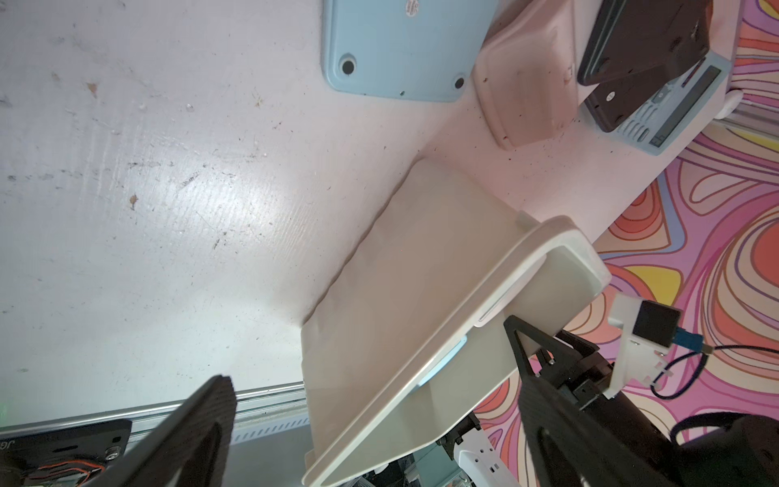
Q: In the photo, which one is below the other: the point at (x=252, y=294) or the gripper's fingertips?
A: the gripper's fingertips
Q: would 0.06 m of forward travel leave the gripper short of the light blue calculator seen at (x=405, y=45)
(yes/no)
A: yes
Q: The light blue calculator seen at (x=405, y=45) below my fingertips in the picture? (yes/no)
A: no
